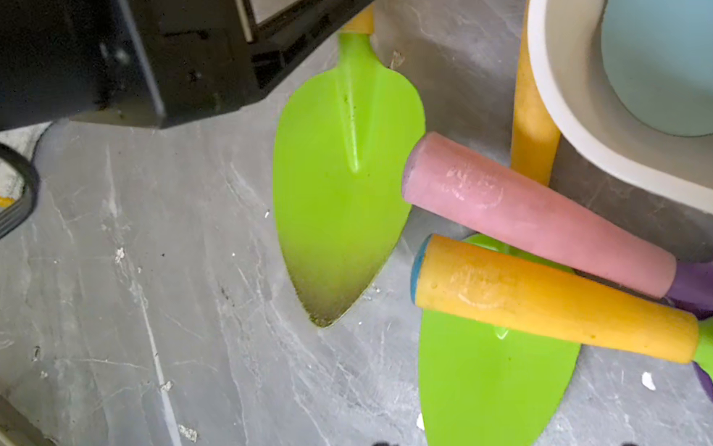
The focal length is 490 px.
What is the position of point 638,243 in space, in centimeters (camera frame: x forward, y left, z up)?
(15.8, -10.1, -0.7)

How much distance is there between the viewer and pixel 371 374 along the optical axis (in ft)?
0.81

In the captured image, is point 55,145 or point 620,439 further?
point 55,145

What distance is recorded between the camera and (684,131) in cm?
15.9

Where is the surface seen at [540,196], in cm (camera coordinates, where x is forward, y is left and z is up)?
(16.3, -6.5, 0.8)

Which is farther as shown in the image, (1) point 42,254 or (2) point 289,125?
(1) point 42,254

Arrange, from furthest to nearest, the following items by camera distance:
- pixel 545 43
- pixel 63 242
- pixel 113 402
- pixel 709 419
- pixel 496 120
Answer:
pixel 63 242 > pixel 113 402 > pixel 496 120 > pixel 709 419 > pixel 545 43

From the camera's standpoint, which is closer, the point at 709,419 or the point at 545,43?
the point at 545,43

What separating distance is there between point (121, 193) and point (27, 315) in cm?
11.2

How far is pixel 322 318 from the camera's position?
204 mm

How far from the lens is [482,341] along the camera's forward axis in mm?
214

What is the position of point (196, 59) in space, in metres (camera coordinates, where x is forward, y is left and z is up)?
(0.141, 0.039, 0.040)

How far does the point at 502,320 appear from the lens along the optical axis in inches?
6.65

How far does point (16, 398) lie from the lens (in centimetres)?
40.2

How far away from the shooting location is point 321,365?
0.26 meters

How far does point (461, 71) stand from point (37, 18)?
151 millimetres

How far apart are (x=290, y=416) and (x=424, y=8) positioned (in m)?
0.20

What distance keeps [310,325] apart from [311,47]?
0.14 meters

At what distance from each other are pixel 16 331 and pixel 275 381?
0.717 ft

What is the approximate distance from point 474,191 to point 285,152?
9.5cm

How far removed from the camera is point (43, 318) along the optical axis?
0.39 metres

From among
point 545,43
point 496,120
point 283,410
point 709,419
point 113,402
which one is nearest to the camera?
point 545,43

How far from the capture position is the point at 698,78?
158mm
